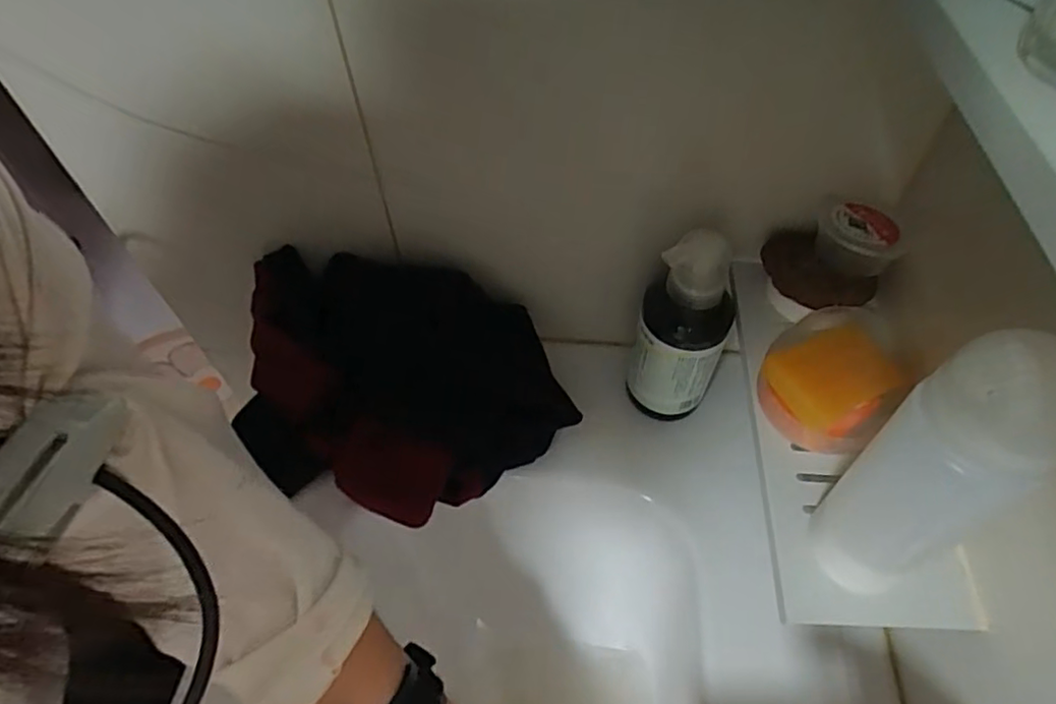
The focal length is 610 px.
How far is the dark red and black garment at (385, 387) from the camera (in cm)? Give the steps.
Edge pixels: (234, 417), (581, 417)
Actual size ≈ 28.2 cm
Apparent size = 581 − 234 = 347 px
Depth = focal length × actual size / apparent size = 610 × 28.2 / 347 = 49.6 cm
